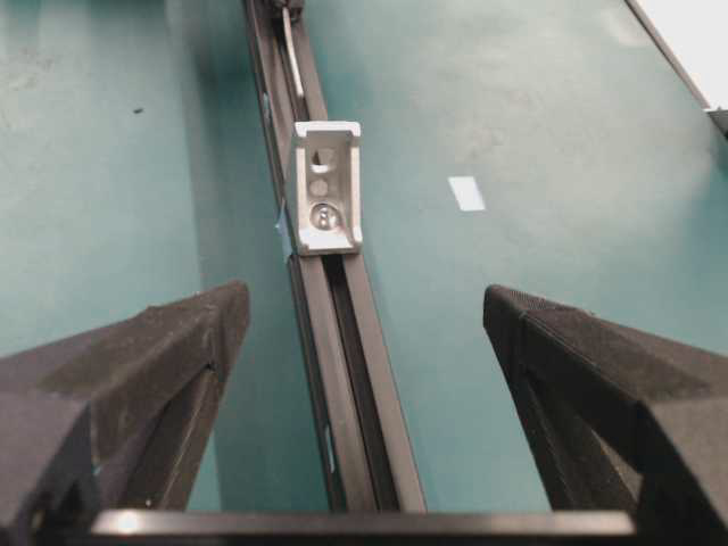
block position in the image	(327, 189)
